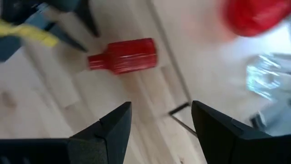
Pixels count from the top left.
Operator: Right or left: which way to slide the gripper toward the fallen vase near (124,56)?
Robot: Left.
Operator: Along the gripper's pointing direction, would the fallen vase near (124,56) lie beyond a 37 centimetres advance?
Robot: No.
